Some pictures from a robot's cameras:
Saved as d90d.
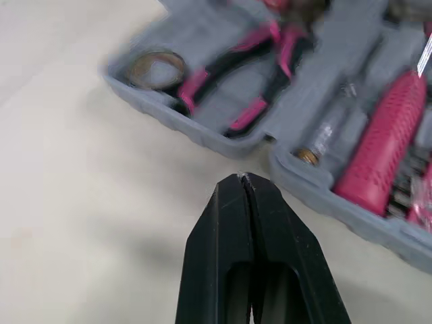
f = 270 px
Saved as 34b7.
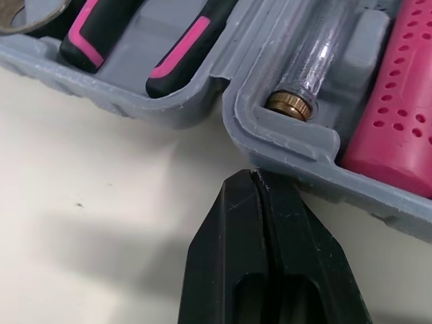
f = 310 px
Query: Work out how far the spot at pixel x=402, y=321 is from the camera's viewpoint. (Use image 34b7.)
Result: Approx. 0.082 m.
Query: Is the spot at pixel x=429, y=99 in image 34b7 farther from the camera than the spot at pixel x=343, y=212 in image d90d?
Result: No.
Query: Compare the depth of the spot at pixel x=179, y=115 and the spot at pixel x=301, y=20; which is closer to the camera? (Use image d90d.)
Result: The spot at pixel x=179, y=115.
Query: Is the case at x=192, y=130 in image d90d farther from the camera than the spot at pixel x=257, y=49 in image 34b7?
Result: Yes.
